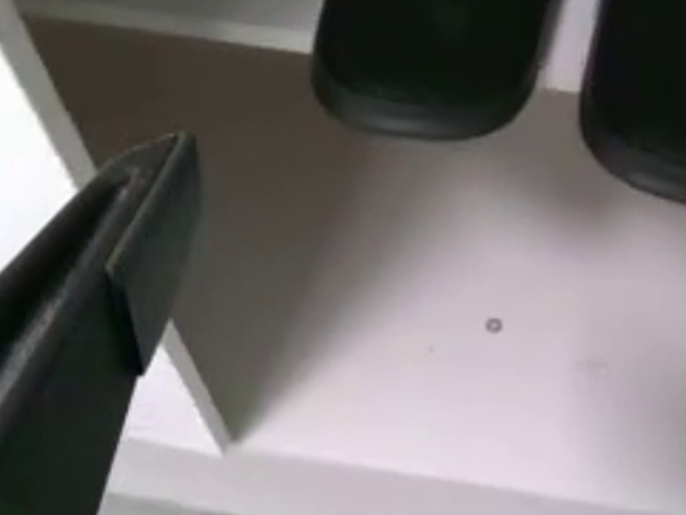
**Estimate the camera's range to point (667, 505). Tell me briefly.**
From the lens, point (667, 505) is about 42.4 centimeters away.

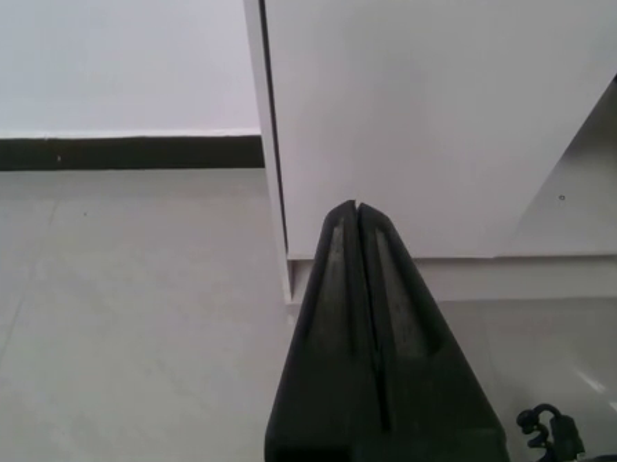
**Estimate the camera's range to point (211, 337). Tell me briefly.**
From the lens, point (211, 337) is about 64.0 centimeters away.

